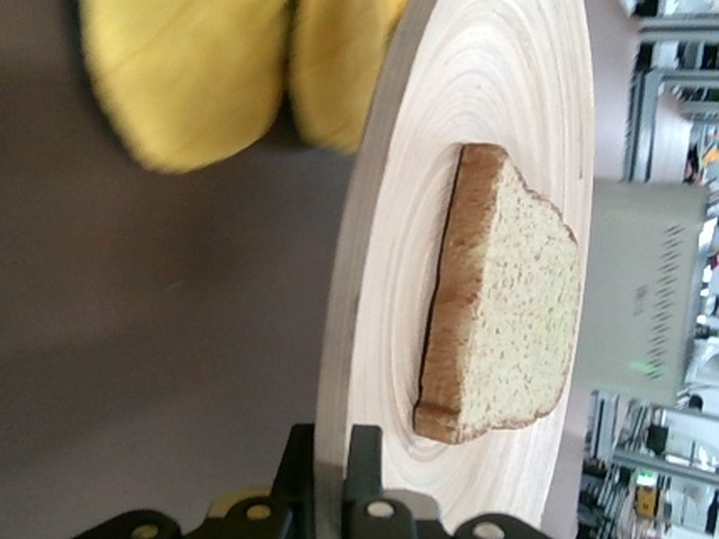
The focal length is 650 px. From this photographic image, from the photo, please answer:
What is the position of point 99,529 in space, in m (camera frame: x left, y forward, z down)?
(0.045, 0.114, 0.045)

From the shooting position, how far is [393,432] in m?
0.237

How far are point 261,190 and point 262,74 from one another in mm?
53

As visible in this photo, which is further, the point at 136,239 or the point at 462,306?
the point at 462,306

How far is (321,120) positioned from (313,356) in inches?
4.91

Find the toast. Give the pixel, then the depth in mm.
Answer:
(513, 301), 283 mm

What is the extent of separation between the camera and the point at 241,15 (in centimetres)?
22.8

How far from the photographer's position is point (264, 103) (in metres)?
0.244

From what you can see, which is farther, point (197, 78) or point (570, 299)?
point (570, 299)

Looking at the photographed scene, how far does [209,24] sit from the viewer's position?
0.700ft

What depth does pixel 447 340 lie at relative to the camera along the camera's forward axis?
0.835 ft

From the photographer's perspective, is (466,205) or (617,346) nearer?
(466,205)

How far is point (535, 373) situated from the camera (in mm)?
321

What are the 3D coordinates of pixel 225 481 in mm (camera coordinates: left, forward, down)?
(57, 284, 91)

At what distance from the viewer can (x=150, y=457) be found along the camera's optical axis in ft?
0.795

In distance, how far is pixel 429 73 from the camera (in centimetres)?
20.9

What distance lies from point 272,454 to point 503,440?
0.370 feet

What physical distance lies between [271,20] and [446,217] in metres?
0.101
